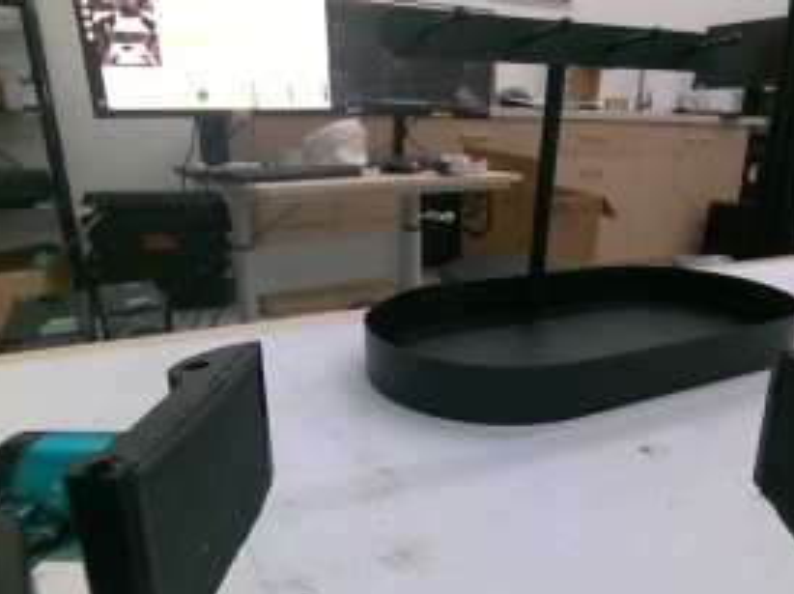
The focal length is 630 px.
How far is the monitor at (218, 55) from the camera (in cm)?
134.9
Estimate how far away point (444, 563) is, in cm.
21.2
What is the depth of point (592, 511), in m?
0.24
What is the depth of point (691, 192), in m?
2.85
